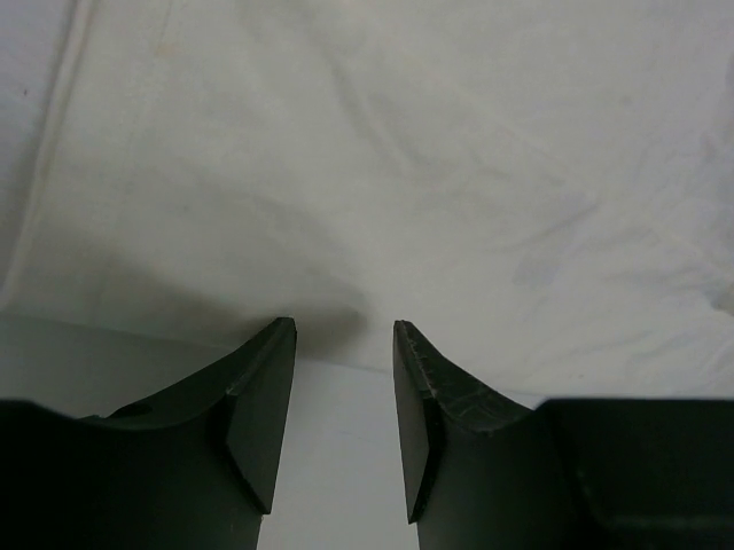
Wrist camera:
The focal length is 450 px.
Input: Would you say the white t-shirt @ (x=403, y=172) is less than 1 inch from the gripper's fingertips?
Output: no
